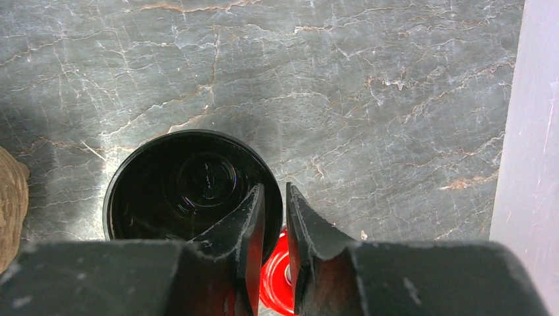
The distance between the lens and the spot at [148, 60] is 9 inches.
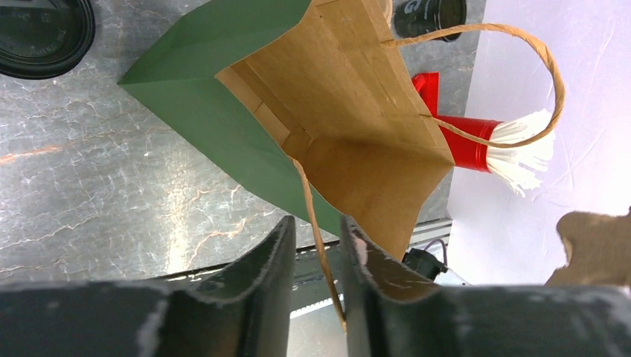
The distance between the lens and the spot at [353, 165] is 14 inches.
